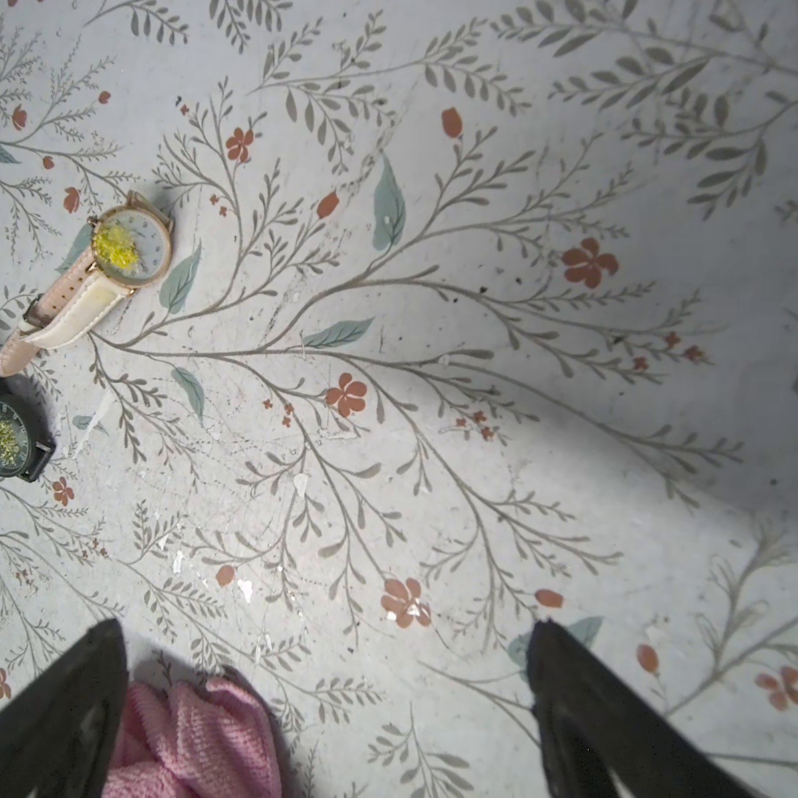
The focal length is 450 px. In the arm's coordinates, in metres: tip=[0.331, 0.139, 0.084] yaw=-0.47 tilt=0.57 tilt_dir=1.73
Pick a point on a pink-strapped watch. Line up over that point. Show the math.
Pink-strapped watch: at (130, 248)
Spot straight below the gripper: (409, 535)
Offset right in the picture ≈ -0.115 m
Offset up in the picture ≈ 0.105 m
Picture right, in the arm's axes = (cos(yaw), sin(yaw)) = (cos(-0.47), sin(-0.47)) = (0.892, -0.453)
Picture up, in the arm's axes = (-sin(yaw), cos(yaw)) = (0.453, 0.892)
Move = offset right * picture right + offset up * picture up = -0.115 * (0.892, -0.453) + 0.105 * (0.453, 0.892) = (-0.055, 0.146) m
New position = tip + move = (0.331, 0.139) + (-0.055, 0.146) = (0.276, 0.285) m
Length of the move = sqrt((-0.055)^2 + 0.146^2) = 0.156 m
Lined up to begin with (within 0.02 m)? 0.156 >= 0.02, so no
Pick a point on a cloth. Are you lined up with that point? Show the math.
Cloth: at (191, 739)
Spot straight below the gripper: (409, 535)
Offset right in the picture ≈ -0.085 m
Offset up in the picture ≈ -0.084 m
Picture right, in the arm's axes = (cos(yaw), sin(yaw)) = (cos(-0.47), sin(-0.47)) = (0.892, -0.453)
Picture up, in the arm's axes = (-sin(yaw), cos(yaw)) = (0.453, 0.892)
Move = offset right * picture right + offset up * picture up = -0.085 * (0.892, -0.453) + (-0.084) * (0.453, 0.892) = (-0.114, -0.036) m
New position = tip + move = (0.331, 0.139) + (-0.114, -0.036) = (0.217, 0.103) m
Length of the move = sqrt((-0.114)^2 + (-0.036)^2) = 0.120 m
Lined up (within 0.02 m)? 0.120 >= 0.02, so no
